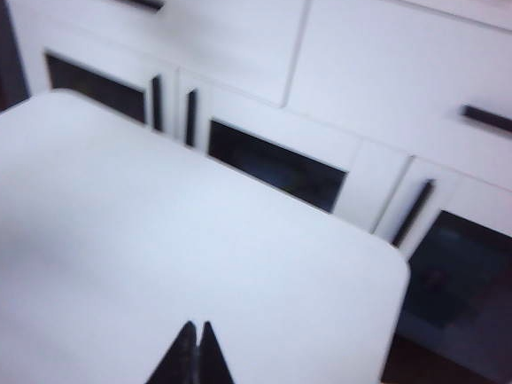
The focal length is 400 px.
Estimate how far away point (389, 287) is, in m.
0.54
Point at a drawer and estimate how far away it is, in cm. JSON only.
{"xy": [389, 71], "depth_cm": 51.5}
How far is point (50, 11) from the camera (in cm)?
75.7
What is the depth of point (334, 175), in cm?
65.6
